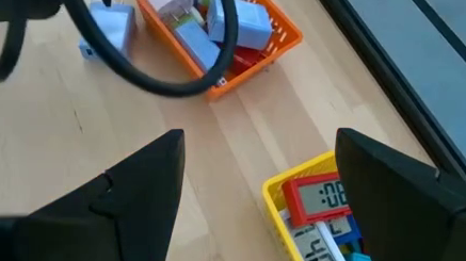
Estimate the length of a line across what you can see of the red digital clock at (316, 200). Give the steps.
Physical span: about 3.4 cm
Edge pixels: (311, 175), (321, 219)
Apparent span = sqrt((321 - 311)^2 + (219 - 175)^2) = 45 px
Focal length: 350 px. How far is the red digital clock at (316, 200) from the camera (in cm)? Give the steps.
Depth = focal length * physical span / apparent span = 350 * 3.4 / 45 = 26.4 cm
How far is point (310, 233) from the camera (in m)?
0.277
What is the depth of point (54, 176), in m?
0.297
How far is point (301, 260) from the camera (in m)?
0.245
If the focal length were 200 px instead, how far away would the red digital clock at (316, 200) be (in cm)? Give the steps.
Depth = focal length * physical span / apparent span = 200 * 3.4 / 45 = 15.1 cm
